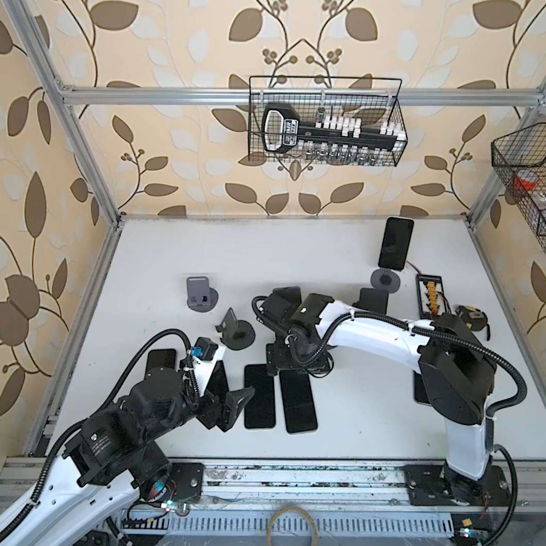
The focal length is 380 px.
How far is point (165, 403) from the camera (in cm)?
54.0
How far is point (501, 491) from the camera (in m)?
0.739
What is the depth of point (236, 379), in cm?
89.0
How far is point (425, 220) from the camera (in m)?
1.258
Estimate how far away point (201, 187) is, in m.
1.183
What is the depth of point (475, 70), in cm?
90.4
